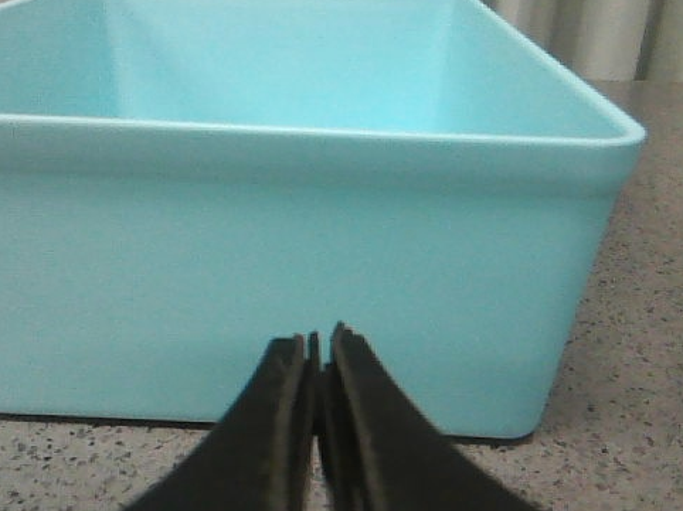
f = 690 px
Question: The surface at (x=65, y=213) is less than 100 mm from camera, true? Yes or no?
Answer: no

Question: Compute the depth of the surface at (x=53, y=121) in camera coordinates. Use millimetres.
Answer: approximately 167 mm

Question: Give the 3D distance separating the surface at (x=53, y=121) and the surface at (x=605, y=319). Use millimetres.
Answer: approximately 225 mm

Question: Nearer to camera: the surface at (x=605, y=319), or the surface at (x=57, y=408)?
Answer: the surface at (x=57, y=408)

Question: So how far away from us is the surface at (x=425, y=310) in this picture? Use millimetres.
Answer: approximately 195 mm

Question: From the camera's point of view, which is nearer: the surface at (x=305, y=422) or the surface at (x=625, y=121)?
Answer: the surface at (x=305, y=422)

